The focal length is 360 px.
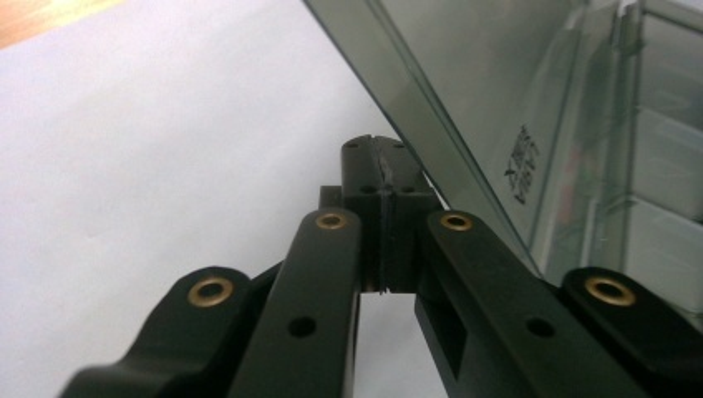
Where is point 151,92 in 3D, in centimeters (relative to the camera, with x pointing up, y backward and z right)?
(5.3, -17.6, -9.8)

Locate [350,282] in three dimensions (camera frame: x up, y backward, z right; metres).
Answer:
(-0.015, -0.063, 0.000)

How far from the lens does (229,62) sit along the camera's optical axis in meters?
0.19

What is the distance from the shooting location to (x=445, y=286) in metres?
0.07

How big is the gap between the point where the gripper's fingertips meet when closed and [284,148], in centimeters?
7.2

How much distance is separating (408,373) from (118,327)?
0.10 meters

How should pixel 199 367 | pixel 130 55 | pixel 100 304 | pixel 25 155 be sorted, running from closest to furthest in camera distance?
pixel 199 367, pixel 100 304, pixel 25 155, pixel 130 55

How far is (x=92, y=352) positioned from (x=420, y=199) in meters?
0.12

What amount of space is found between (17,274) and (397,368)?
140 millimetres

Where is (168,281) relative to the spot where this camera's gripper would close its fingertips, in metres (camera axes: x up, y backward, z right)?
(-0.035, -0.025, -0.073)

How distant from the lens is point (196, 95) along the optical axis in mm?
178

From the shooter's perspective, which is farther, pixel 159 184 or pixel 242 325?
pixel 159 184

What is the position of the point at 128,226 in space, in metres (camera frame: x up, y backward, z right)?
(-0.011, -0.142, -0.088)

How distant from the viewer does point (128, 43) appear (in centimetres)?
19.0

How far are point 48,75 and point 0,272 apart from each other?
0.328ft

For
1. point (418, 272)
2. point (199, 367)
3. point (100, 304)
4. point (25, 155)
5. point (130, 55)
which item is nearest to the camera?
point (199, 367)

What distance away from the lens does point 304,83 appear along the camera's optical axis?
0.618ft

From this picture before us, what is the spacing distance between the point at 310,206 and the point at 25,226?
0.359ft

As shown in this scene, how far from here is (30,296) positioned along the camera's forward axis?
0.12 meters

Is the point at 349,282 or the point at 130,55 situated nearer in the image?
the point at 349,282

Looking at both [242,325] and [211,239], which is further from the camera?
[211,239]

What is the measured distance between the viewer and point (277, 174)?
6.32 inches

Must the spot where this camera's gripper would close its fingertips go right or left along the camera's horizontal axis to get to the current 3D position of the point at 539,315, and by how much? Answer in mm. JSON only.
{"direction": "right", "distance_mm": 24}

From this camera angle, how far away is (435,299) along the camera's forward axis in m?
0.08

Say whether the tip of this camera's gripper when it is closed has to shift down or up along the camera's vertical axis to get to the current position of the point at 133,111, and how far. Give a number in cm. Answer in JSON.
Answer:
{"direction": "up", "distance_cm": 3.7}

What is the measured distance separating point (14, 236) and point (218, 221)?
74 millimetres

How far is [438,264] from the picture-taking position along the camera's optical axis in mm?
74
